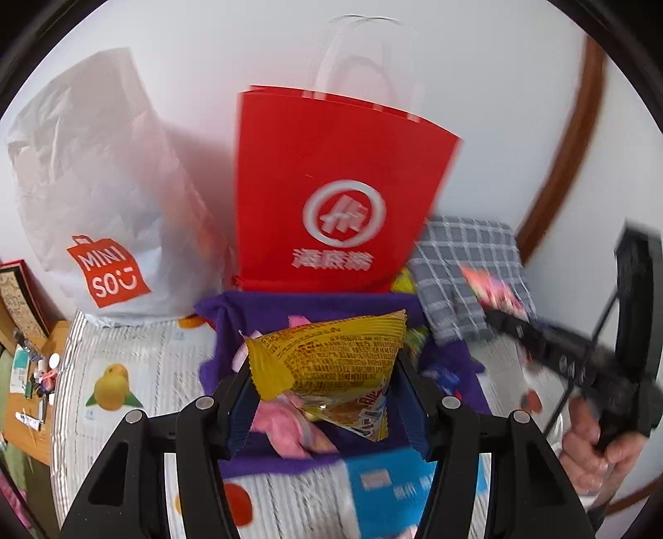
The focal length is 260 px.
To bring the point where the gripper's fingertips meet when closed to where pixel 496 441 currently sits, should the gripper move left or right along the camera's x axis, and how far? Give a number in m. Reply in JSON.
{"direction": "right", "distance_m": 0.053}

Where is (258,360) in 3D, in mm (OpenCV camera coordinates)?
(-23, 24, 80)

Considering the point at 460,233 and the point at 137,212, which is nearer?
the point at 137,212

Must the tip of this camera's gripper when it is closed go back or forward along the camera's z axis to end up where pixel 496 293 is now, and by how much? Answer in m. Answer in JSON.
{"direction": "forward", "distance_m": 0.043}

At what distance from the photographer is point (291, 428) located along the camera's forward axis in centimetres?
19.6

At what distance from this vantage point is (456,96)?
283 millimetres

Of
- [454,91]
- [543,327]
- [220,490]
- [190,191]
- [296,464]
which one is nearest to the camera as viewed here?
[220,490]

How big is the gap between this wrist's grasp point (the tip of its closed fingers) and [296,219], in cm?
16.7

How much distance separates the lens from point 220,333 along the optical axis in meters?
0.270

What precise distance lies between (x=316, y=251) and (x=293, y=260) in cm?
2.9

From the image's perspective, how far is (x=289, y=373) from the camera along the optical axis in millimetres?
81

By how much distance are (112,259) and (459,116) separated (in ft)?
1.720

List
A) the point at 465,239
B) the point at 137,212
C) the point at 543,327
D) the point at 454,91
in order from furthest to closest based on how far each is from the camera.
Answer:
the point at 465,239 > the point at 454,91 > the point at 137,212 > the point at 543,327

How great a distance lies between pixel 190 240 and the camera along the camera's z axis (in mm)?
238

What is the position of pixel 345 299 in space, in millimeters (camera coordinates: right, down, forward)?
(26, 15, 346)

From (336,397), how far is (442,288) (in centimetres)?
32.3

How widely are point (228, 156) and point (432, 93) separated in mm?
318

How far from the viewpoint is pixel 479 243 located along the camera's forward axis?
1.475 ft

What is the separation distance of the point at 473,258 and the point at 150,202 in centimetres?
51.5

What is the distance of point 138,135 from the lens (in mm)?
135

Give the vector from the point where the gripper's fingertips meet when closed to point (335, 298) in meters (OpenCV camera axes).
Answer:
(0.011, -0.020, 0.212)

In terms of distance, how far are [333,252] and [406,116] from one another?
231 mm

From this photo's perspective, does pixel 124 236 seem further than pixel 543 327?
Yes

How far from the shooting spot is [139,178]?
0.151 m

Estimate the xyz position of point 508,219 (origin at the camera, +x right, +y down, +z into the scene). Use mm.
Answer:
(462, -174, 511)

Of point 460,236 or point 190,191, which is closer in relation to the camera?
point 190,191

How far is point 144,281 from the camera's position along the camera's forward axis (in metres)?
0.218
